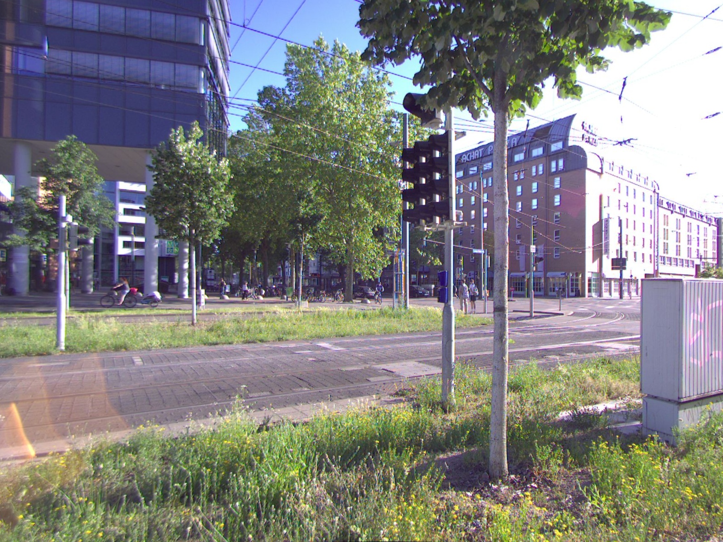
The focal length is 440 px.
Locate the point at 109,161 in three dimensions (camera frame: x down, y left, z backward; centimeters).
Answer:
(-795, 1908, -3525)

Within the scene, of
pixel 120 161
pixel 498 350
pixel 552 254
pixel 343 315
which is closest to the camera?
pixel 498 350

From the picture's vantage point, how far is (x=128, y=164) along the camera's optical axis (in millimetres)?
35829

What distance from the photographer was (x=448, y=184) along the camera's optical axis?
5383 mm

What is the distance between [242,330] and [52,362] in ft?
16.6

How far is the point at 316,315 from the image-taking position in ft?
59.5

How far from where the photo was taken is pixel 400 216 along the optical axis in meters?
6.11

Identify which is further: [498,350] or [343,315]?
[343,315]

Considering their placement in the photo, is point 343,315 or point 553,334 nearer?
point 553,334

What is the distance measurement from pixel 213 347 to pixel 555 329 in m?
11.1

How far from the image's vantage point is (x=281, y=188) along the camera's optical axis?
33.2m

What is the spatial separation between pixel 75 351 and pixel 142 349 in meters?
1.30

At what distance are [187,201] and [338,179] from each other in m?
18.9

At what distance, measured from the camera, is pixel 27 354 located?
32.2ft

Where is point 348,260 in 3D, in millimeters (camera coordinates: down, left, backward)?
(-901, 1038, -38778)

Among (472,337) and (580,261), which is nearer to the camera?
(472,337)

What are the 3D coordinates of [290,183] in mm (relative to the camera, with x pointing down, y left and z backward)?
(-5851, 4865, -31256)

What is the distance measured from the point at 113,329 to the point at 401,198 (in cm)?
1009

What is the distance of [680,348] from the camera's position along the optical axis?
3836 mm

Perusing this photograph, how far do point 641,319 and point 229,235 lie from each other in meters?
61.8

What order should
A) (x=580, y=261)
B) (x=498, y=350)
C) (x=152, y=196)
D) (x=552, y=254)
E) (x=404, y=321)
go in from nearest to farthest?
(x=498, y=350) → (x=152, y=196) → (x=404, y=321) → (x=580, y=261) → (x=552, y=254)

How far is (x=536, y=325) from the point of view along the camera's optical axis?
16279mm

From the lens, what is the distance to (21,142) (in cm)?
2957
